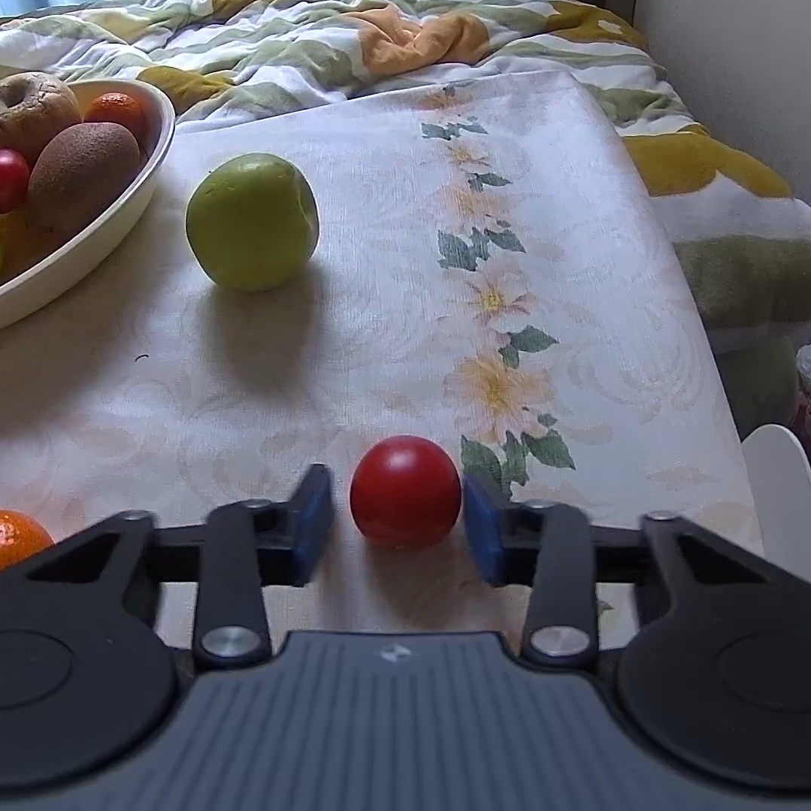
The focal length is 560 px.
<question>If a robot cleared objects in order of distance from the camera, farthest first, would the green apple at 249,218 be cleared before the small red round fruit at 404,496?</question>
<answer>Yes.</answer>
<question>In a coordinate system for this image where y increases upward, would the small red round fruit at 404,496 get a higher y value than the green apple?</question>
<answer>No.</answer>
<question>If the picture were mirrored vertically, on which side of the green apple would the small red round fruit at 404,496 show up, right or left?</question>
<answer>Right.</answer>
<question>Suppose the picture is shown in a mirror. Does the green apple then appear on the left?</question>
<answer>No.</answer>
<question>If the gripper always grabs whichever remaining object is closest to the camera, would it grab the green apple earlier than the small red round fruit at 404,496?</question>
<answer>No.</answer>
